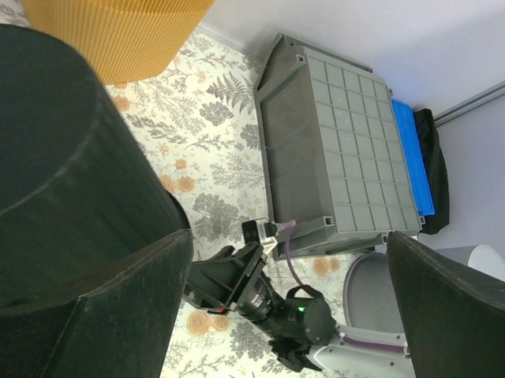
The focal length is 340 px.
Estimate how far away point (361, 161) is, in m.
0.67
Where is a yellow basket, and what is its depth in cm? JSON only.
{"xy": [127, 33], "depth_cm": 45.1}
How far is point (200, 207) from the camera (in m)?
0.61
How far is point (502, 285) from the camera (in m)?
0.09
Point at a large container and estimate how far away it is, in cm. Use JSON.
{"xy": [338, 188], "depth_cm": 60.6}
